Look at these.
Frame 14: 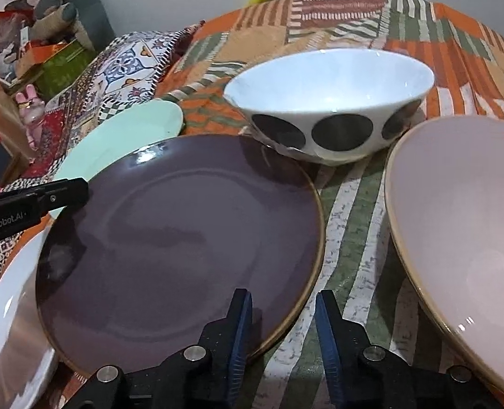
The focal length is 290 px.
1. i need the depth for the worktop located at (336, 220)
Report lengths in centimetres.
14.5 cm
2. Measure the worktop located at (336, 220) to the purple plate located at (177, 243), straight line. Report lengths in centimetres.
9.6 cm
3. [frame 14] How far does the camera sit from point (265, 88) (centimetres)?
22.4 cm
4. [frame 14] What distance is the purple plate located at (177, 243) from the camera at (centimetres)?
17.4 cm
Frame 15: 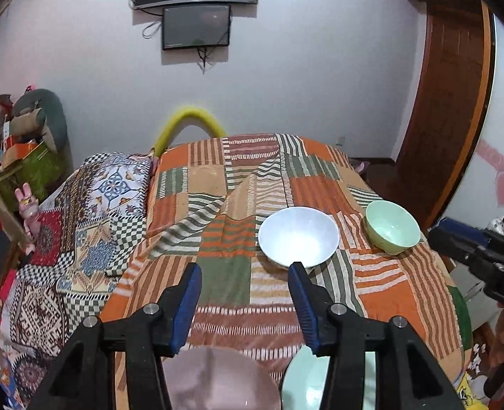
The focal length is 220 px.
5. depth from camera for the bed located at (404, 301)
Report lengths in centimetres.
27.9 cm
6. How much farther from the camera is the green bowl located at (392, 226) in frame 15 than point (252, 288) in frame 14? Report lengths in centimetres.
29.1 cm
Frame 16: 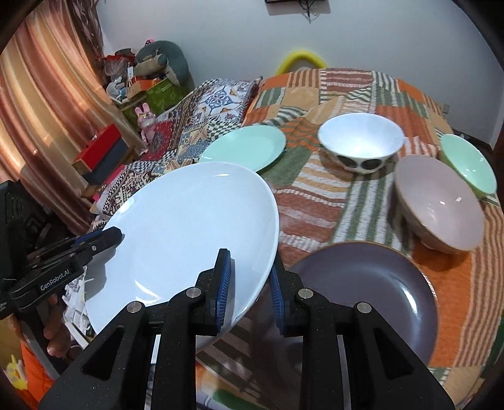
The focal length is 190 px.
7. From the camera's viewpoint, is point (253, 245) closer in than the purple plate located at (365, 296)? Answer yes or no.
Yes
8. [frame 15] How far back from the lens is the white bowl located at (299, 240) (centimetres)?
41.0 cm
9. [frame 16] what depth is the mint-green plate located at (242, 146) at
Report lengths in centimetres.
39.7 cm
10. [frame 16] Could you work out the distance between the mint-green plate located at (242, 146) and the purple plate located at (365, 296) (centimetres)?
35.1 cm
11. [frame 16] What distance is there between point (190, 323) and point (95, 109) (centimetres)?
173.6 cm
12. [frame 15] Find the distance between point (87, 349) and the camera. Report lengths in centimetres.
4.4 cm
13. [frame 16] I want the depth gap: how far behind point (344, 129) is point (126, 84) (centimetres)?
81.1 cm
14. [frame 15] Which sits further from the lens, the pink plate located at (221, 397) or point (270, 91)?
Point (270, 91)
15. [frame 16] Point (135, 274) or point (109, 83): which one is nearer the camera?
Point (135, 274)
